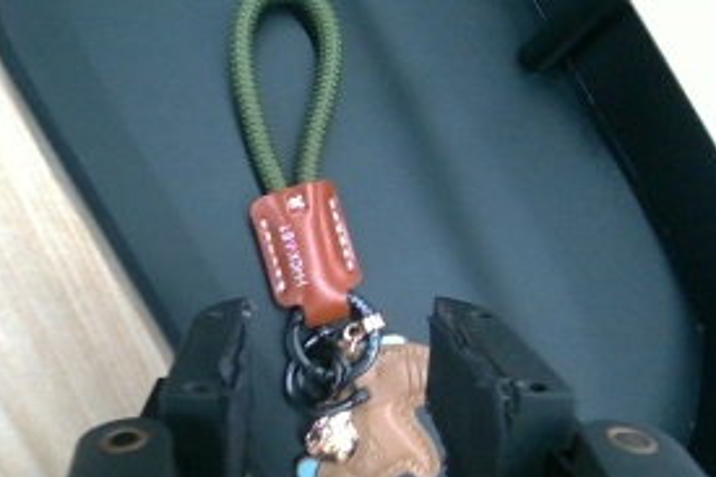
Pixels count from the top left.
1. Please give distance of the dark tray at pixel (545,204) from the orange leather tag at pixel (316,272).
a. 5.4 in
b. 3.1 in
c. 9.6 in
b
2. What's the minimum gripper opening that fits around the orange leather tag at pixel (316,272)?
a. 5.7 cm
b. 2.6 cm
b
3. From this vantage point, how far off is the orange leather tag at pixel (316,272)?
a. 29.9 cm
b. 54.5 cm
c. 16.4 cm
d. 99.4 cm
c
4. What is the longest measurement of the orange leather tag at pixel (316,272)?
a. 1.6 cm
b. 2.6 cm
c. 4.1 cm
c
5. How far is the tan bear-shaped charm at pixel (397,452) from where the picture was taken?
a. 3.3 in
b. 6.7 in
b
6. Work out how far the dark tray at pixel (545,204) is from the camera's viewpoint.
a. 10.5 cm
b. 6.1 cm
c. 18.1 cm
c
